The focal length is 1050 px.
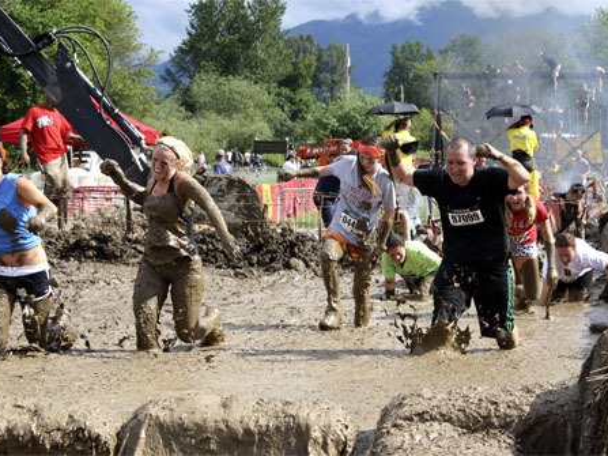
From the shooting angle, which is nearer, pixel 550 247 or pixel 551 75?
pixel 550 247

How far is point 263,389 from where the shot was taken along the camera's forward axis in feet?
23.0

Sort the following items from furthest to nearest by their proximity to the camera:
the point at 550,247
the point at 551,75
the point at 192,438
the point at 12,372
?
1. the point at 551,75
2. the point at 550,247
3. the point at 12,372
4. the point at 192,438

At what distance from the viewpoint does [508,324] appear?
808cm

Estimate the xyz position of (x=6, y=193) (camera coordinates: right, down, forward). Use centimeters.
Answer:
(-220, -25, 770)

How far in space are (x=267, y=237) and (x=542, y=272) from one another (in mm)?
4044

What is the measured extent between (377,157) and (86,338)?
2.95 metres

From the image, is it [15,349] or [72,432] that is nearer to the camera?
[72,432]

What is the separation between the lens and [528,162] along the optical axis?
561 inches

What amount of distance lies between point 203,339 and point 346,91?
70.7 metres

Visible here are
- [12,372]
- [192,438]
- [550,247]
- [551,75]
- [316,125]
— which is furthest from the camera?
[316,125]

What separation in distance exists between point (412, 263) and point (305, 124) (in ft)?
205

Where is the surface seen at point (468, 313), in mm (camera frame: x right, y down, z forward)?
(1677, 874, 10728)

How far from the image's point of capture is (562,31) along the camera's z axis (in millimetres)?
31150

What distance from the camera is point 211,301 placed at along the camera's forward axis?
463 inches

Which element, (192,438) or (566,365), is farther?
(566,365)

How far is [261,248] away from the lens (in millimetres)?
14248

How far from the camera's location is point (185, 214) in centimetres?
821

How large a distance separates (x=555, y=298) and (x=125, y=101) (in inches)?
2411

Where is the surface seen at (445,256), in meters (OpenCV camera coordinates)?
(1.06, 0.21, 7.89)

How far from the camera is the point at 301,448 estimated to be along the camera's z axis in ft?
16.4

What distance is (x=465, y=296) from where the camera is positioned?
25.9 feet

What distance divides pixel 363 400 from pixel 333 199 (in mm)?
6534
